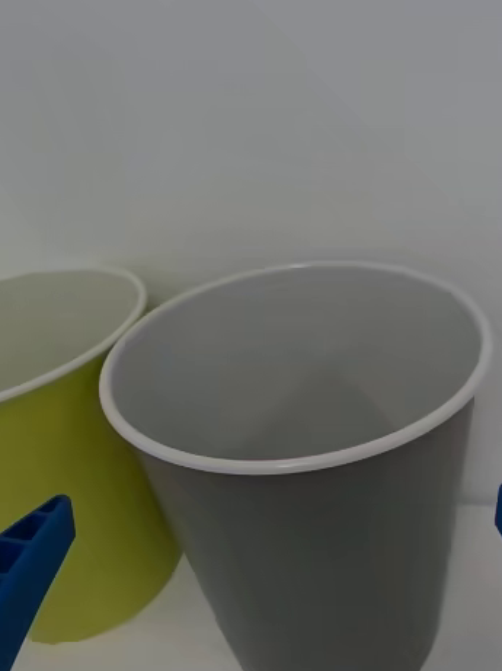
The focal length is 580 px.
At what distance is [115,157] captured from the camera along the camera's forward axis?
40.8 cm

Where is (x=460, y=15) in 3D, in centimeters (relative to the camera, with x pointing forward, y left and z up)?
(29.7, -11.1, 17.0)

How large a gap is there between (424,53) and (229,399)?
25.0cm

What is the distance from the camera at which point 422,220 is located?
36.4cm

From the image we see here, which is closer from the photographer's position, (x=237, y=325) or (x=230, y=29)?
(x=230, y=29)

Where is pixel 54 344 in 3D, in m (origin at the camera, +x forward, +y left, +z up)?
(0.491, 0.165, -0.008)

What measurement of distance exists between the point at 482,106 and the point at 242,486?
0.249 m

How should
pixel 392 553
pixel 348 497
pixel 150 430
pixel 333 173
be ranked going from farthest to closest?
pixel 333 173 → pixel 150 430 → pixel 392 553 → pixel 348 497

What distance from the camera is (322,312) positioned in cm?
39.7

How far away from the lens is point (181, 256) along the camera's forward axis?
437 mm

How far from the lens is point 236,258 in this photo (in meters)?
0.422

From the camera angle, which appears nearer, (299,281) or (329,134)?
(329,134)

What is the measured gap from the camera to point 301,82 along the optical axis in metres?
0.341

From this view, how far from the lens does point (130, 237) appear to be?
44.0 centimetres

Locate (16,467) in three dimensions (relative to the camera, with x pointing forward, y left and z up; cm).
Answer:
(33.1, 13.3, -7.6)

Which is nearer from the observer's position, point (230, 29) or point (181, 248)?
point (230, 29)

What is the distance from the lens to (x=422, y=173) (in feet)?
1.142

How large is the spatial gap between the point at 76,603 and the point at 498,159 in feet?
1.333

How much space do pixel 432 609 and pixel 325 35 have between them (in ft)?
1.135

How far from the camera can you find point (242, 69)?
0.348 meters

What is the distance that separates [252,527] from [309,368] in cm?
18.1

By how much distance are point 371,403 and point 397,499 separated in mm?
171

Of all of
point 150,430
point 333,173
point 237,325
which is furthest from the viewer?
point 237,325
